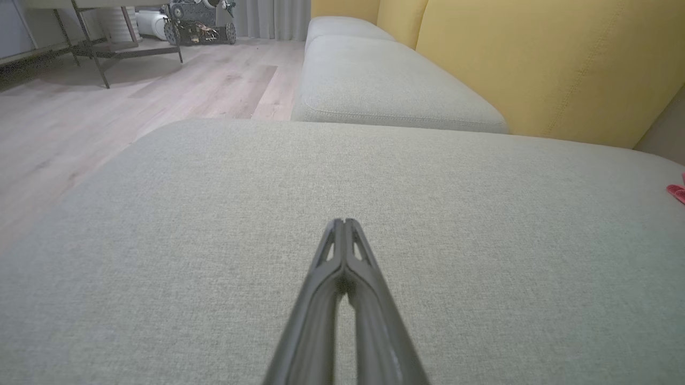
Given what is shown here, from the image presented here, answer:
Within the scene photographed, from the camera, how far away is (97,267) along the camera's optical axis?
0.668ft

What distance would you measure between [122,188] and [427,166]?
0.363 m

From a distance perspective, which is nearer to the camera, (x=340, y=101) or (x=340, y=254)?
(x=340, y=254)

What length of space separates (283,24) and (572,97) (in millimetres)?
3458

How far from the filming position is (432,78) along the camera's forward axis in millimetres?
781

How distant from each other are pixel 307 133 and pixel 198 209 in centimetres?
20.8

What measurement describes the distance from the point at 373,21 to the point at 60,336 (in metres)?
2.904

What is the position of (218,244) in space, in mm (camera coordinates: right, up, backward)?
(-108, -35, -225)

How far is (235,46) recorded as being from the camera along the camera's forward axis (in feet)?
8.617

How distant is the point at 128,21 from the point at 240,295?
10.819 ft

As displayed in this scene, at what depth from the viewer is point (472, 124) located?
637mm

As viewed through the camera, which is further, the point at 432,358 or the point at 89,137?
the point at 89,137

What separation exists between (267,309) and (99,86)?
2103mm

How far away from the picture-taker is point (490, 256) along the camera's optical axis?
0.236 metres

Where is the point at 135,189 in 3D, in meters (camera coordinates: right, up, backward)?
(-0.227, 0.016, -0.281)

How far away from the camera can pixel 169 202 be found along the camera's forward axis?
262mm

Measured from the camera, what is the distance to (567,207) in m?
0.296

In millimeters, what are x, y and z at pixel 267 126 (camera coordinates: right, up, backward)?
(-123, 128, -430)

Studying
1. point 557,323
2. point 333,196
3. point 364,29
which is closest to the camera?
point 557,323

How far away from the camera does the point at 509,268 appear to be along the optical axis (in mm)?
228

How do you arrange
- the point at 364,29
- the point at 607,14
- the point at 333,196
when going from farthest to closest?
the point at 364,29 > the point at 607,14 > the point at 333,196

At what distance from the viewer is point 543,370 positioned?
17.4 centimetres

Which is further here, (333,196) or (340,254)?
(333,196)
